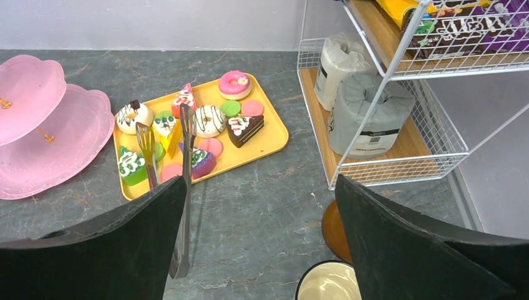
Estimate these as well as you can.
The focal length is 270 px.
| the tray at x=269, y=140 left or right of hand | Right. |
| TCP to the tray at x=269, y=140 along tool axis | 0.255 m. |
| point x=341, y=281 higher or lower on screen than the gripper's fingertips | Lower. |
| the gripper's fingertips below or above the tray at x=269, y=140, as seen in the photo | Below. |
